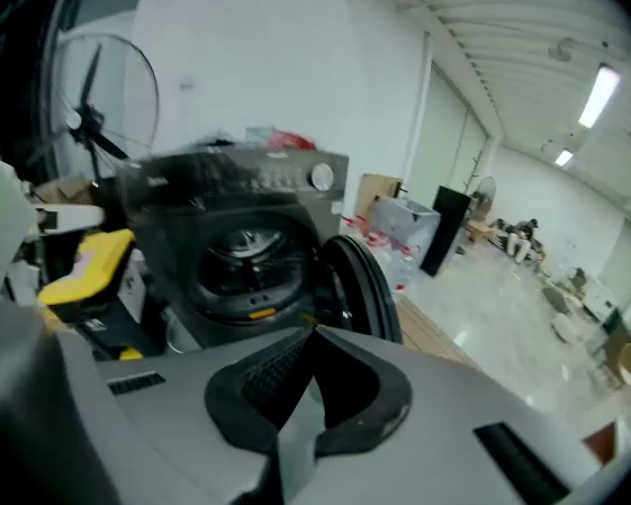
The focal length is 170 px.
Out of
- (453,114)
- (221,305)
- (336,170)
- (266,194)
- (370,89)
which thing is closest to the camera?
(266,194)

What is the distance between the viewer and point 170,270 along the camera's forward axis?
0.372m

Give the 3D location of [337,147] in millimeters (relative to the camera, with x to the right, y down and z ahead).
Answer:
(167, -772, 1121)

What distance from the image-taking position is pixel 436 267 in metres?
1.727

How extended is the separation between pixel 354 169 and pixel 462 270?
2.193 m

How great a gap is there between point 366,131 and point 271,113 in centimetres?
75.4

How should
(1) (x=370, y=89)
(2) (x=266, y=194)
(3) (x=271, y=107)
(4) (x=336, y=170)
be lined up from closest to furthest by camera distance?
(2) (x=266, y=194), (4) (x=336, y=170), (3) (x=271, y=107), (1) (x=370, y=89)

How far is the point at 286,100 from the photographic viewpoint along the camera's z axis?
798 mm

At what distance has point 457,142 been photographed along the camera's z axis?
1.961 meters

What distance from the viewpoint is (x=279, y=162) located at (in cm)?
35.5

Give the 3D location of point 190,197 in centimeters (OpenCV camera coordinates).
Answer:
(-27.0, -11.6, 30.7)

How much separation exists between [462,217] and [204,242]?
2.074 m

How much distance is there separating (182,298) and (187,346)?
1.499 ft

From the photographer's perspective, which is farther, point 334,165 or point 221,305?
point 221,305

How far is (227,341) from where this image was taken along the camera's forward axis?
2.035ft

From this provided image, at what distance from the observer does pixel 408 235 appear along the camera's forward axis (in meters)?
1.274

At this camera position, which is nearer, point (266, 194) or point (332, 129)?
point (266, 194)

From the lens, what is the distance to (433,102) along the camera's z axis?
4.466ft

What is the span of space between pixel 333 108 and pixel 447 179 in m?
2.508

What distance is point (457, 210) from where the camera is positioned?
4.682 ft

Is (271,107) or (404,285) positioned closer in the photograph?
(271,107)

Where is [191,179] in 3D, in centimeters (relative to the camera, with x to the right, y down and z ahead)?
(-25.9, -15.0, 29.0)

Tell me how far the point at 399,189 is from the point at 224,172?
1.686 meters
